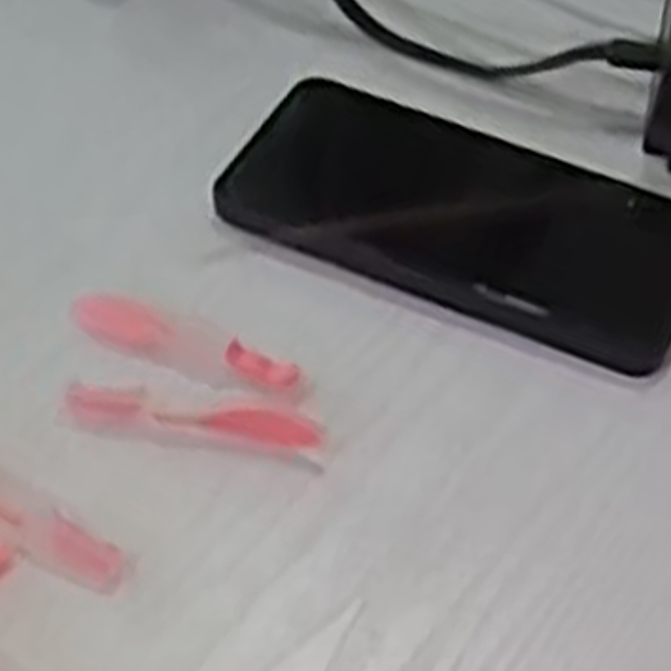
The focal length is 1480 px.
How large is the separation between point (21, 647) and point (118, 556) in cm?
3.6

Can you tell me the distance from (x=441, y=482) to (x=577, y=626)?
0.061 meters

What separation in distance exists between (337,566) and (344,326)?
0.092 metres

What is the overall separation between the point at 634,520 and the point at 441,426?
0.216ft

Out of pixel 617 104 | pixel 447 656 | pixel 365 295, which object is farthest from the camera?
pixel 617 104

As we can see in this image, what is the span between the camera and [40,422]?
445 millimetres

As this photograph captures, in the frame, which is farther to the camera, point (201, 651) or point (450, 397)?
point (450, 397)

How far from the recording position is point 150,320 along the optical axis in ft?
1.502

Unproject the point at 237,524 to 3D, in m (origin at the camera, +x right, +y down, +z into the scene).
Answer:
(-0.028, 0.053, 0.417)

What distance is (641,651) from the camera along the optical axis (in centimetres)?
39.1

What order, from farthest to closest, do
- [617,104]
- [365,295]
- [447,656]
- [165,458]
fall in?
[617,104] > [365,295] > [165,458] > [447,656]

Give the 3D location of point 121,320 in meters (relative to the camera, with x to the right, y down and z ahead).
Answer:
(-0.065, -0.004, 0.460)

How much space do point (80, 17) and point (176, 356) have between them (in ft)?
0.566

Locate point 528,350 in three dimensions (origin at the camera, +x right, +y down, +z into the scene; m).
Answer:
(0.061, 0.005, 0.465)

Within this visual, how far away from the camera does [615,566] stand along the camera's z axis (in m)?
0.406

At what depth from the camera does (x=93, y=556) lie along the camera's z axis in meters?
0.404

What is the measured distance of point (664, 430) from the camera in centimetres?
44.5

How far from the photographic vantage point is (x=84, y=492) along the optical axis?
426 millimetres

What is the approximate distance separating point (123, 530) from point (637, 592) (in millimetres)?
144

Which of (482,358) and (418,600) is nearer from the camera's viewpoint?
(418,600)

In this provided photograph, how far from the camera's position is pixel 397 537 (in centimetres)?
41.7

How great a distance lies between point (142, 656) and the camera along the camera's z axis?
390mm
